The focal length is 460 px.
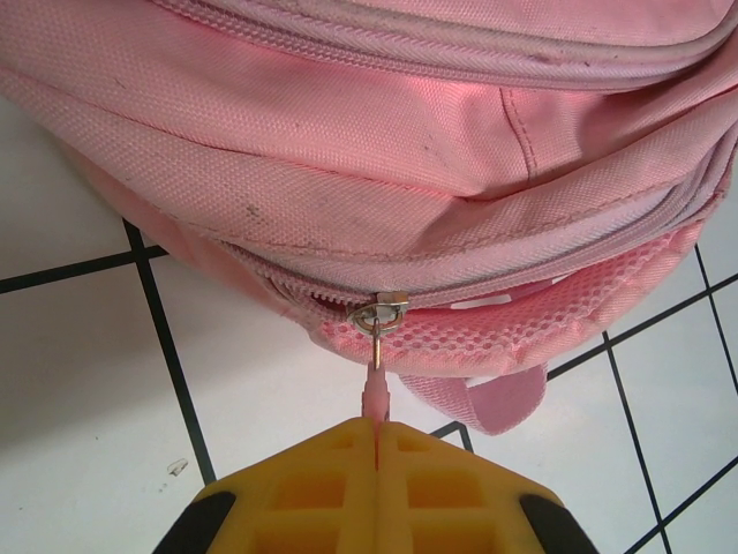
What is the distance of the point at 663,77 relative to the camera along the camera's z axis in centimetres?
13.9

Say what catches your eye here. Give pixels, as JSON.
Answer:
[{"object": "mesh-padded strap", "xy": [484, 346]}]

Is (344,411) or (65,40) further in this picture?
(344,411)

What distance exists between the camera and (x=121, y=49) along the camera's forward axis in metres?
0.082

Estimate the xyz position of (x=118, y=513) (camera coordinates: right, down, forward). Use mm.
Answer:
(-76, 71, 138)

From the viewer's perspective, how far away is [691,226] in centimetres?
14.0

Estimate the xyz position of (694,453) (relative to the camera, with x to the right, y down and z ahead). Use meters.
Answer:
(0.186, 0.098, 0.256)

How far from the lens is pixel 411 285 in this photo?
4.04 inches

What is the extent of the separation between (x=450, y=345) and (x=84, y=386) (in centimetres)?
11.2

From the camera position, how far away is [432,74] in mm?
110

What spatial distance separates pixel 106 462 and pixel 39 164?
0.094 meters

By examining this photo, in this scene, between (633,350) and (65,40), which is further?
(633,350)

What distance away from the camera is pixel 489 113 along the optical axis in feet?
0.393

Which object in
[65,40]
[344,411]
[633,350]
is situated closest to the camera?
[65,40]

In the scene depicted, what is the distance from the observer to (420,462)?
0.241ft

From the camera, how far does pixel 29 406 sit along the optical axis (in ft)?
0.435

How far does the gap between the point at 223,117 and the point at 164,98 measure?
0.011 m

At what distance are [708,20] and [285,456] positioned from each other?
177 mm
